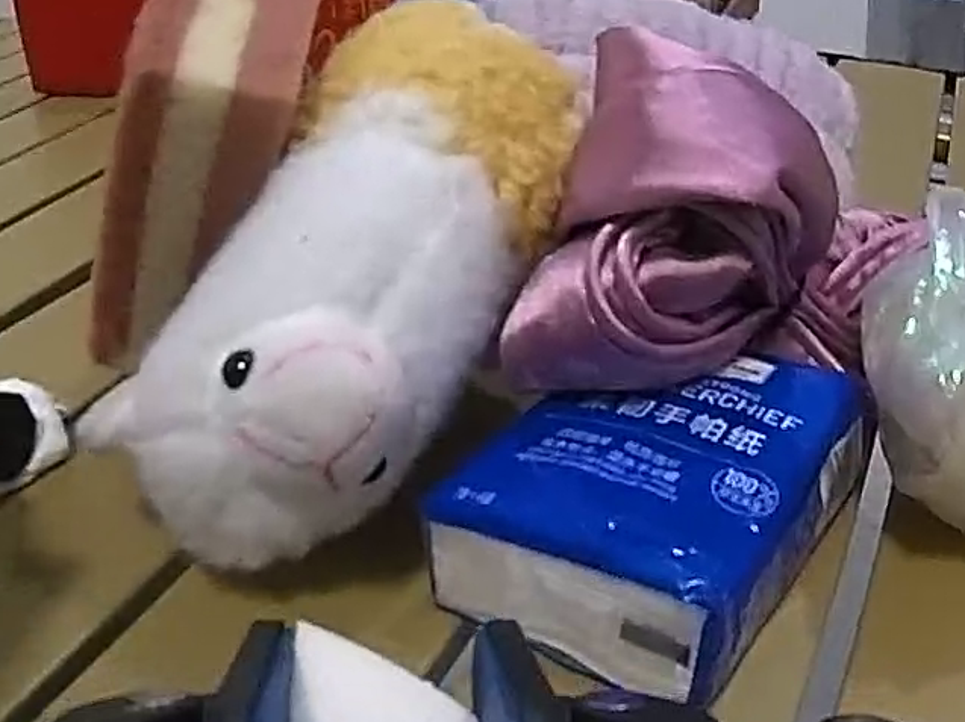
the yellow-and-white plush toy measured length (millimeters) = 112
